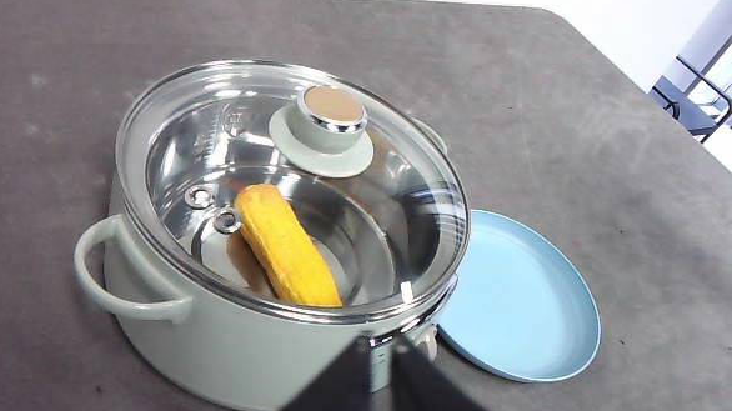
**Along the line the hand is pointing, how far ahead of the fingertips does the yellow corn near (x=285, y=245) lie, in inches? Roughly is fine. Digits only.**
10

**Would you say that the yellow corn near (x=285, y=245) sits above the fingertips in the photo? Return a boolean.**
true

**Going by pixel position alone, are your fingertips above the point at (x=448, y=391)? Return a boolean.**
true

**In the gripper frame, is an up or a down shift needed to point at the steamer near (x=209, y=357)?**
down

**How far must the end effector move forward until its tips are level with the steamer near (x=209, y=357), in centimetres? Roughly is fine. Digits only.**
18

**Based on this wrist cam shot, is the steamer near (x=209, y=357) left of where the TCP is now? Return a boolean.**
true

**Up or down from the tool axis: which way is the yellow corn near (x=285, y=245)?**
down

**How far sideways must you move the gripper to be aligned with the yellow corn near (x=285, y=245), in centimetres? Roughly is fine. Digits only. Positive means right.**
-7

